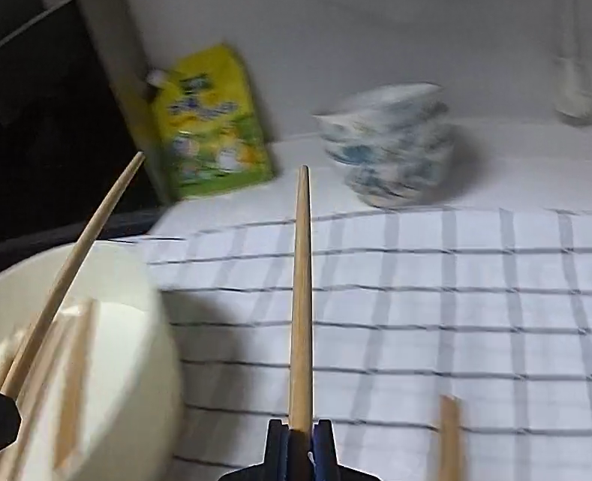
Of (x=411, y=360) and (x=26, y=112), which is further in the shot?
(x=26, y=112)

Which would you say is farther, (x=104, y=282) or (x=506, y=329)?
(x=104, y=282)

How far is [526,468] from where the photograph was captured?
0.631 feet

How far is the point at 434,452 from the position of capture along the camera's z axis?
0.21 meters

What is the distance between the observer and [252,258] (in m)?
0.40

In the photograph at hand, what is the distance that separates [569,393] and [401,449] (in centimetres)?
10.6

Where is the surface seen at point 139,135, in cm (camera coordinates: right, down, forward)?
(-18.4, -13.0, 51.9)

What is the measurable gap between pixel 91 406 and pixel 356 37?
431 millimetres

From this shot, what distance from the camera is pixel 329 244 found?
386 millimetres

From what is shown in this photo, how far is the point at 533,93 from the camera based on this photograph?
0.43m

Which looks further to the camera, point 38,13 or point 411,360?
point 38,13

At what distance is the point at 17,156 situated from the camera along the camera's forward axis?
570 millimetres

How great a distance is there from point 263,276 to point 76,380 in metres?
0.17

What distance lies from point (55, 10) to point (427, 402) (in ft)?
1.75

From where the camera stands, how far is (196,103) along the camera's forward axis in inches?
21.15

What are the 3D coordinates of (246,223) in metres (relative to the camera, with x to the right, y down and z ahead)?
(-0.052, -0.019, 0.483)

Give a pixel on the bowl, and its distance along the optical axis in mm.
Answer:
[151,374], 227 mm

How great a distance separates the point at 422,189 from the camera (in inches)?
15.99
